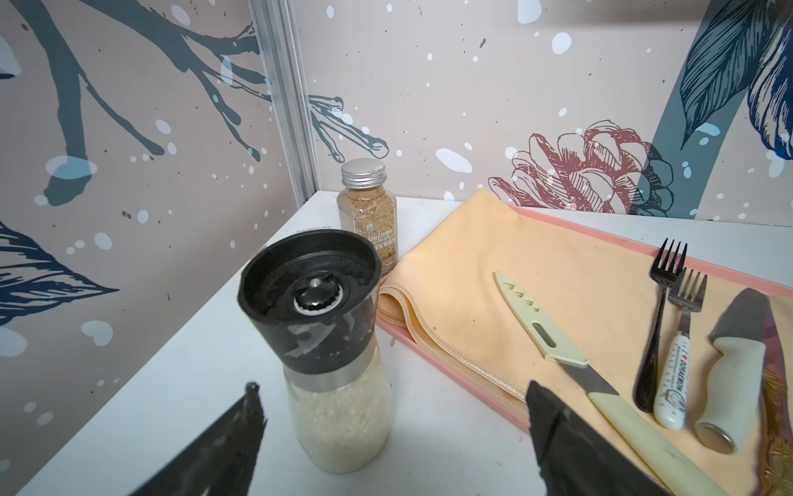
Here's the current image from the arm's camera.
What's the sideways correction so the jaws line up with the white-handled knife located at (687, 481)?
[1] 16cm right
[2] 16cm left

1

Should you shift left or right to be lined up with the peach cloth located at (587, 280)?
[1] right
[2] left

1

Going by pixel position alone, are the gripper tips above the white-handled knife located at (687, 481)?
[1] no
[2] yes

2

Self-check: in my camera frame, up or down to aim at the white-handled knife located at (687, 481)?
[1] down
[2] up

1

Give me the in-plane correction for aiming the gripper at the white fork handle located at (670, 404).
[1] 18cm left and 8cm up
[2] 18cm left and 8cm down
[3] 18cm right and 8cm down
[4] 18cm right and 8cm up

3

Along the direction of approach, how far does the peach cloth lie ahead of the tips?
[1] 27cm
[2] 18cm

2

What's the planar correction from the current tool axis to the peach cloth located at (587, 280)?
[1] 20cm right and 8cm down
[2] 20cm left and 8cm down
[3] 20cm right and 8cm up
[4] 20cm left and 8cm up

1

